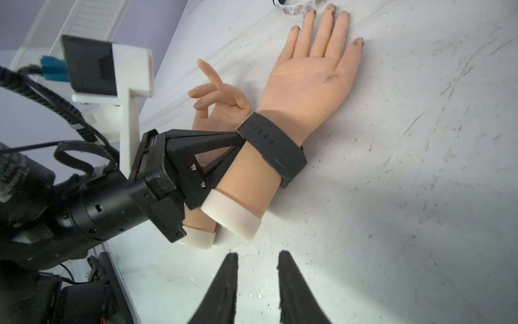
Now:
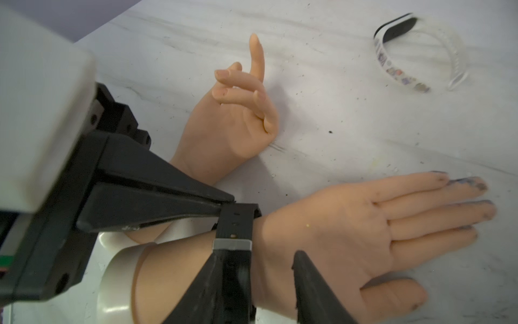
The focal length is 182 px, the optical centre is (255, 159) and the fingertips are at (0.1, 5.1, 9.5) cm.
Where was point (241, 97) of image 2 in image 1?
[212, 97]
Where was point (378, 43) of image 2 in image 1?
[278, 5]
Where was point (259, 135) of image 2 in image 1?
[239, 113]
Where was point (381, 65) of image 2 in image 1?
[289, 14]
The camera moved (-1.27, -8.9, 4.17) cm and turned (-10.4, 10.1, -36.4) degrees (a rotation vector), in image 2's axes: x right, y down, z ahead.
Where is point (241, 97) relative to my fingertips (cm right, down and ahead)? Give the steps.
Match in image 1: (212, 97)
Lens distortion: small
With the camera's turn undone = (212, 97) rotated by (10.4, -10.1, 36.4) degrees = (237, 29)
Disparity in y = 29 − 97 = -68 px
Pixels from centre = 29 − 159 = -130 px
Depth = (focal length × move down − pixels from centre × move ahead) / disparity = (182 × (-8.9) − (-130) × 4.17) / (-68) = (-1619.8 − (-542.1)) / (-68) = -1077.7 / (-68) = 15.8 cm
Right of the camera ≈ -1.2 cm
Down from the camera ≈ -5.0 cm
From the fingertips = (right, down, depth) − fingertips = (-1.2, -5.0, 15.8) − (0.1, 5.1, 9.5) = (-1.3, -10.1, 6.3) cm
Between the fingers? no
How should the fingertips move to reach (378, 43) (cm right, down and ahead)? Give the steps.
Match in image 1: (278, 5)
Lens distortion: small, but non-square pixels can throw off triangulation
Depth ≈ 21.1 cm
Right of the camera ≈ 14.3 cm
Down from the camera ≈ -12.6 cm
From the fingertips = (right, down, depth) − fingertips = (14.3, -12.6, 21.1) − (0.1, 5.1, 9.5) = (14.2, -17.7, 11.6) cm
Between the fingers? no
